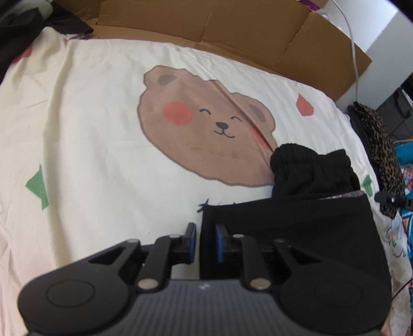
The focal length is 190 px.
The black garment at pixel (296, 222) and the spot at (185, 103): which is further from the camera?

spot at (185, 103)

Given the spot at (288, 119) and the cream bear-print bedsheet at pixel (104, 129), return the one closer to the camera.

cream bear-print bedsheet at pixel (104, 129)

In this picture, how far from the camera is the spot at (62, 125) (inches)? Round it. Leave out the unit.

6

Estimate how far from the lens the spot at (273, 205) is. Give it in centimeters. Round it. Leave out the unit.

16

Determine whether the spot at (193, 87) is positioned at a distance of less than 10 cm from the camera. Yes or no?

no

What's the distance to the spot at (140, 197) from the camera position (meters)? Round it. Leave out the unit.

0.16

